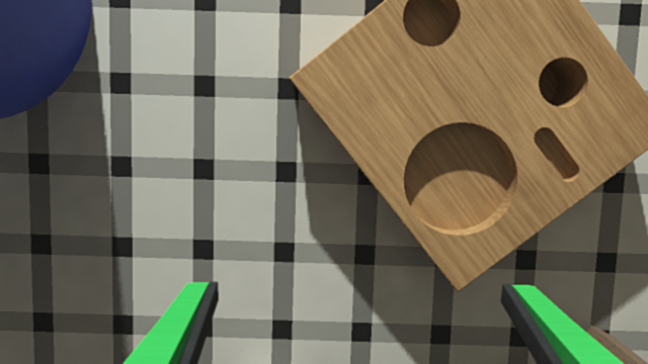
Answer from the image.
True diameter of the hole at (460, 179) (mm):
47
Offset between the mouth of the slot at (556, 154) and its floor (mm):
7
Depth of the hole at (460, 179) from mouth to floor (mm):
10
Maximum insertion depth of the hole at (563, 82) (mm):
32
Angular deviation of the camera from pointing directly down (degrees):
7
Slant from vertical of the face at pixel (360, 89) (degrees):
90
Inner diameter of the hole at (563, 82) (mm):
20
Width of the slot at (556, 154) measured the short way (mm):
8
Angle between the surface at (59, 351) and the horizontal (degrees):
0
